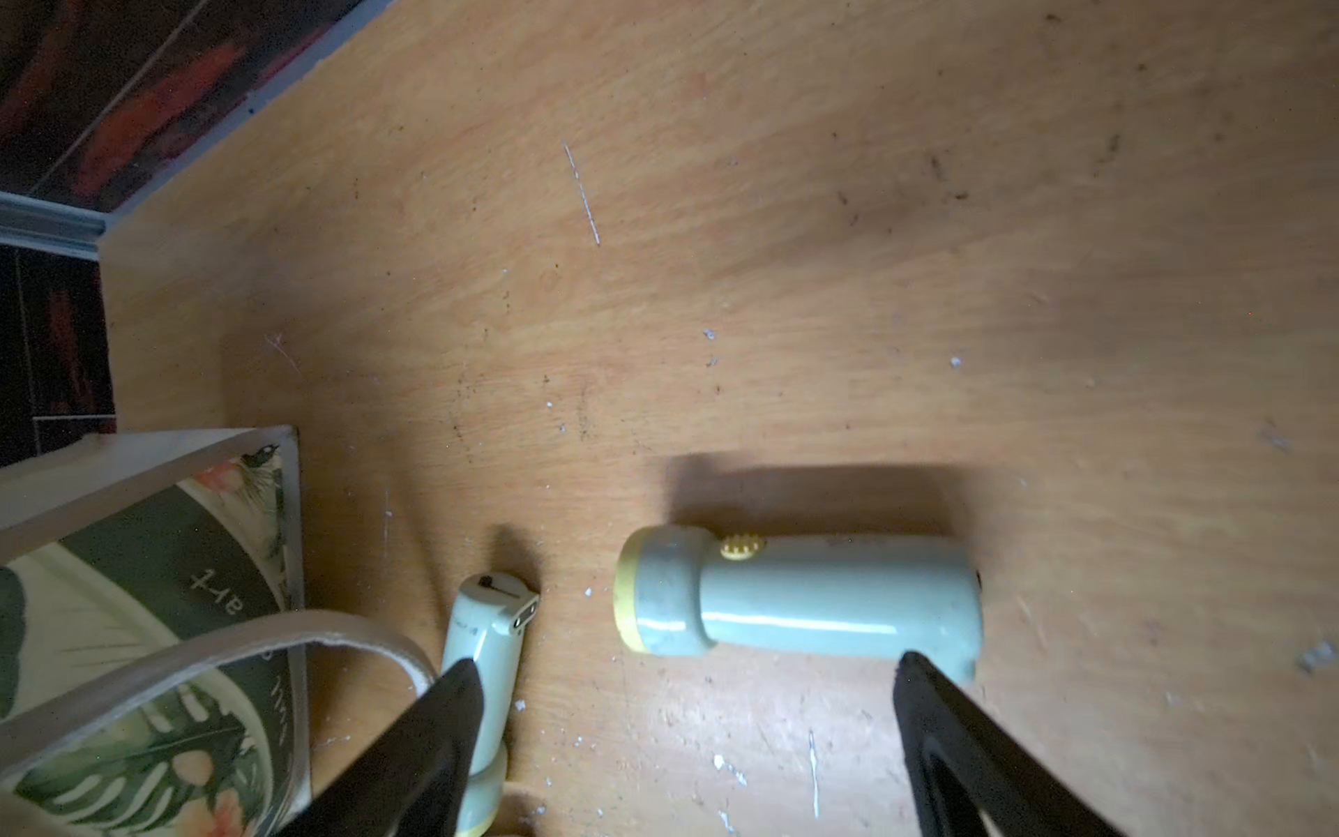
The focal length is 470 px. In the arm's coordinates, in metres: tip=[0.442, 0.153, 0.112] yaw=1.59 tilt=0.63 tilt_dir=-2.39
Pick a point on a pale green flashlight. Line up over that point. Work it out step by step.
Pale green flashlight: at (797, 600)
Going straight down, the gripper lands at: (773, 583)
Offset right in the image ≈ 0.007 m
Offset up in the image ≈ -0.004 m
Image right, in the arm's axes = (cos(yaw), sin(yaw)) = (cos(1.59), sin(1.59)) = (-0.019, 1.000)
Image up, in the arm's axes = (-sin(yaw), cos(yaw)) = (-1.000, -0.019)
Move = offset right × image right + offset up × image up = 0.007 × (-0.019, 1.000) + (-0.004) × (-1.000, -0.019) = (0.004, 0.007) m
Goal = tip + move = (0.442, 0.153) + (0.004, 0.007) = (0.446, 0.160) m
Length of the move = √(0.004² + 0.007²) = 0.008 m
Lined up before moving (within 0.02 m)? 0.008 < 0.02, so yes
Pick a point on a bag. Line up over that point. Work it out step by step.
Bag: at (145, 579)
Going straight down, the gripper lands at: (773, 583)
Offset right in the image ≈ -0.295 m
Offset up in the image ≈ -0.025 m
Image right, in the arm's axes = (cos(yaw), sin(yaw)) = (cos(1.59), sin(1.59)) = (-0.019, 1.000)
Image up, in the arm's axes = (-sin(yaw), cos(yaw)) = (-1.000, -0.019)
Move = offset right × image right + offset up × image up = -0.295 × (-0.019, 1.000) + (-0.025) × (-1.000, -0.019) = (0.031, -0.295) m
Goal = tip + move = (0.442, 0.153) + (0.031, -0.295) = (0.473, -0.142) m
Length of the move = √(0.031² + (-0.295)²) = 0.297 m
Lined up before moving (within 0.02 m)? 0.297 ≥ 0.02, so no
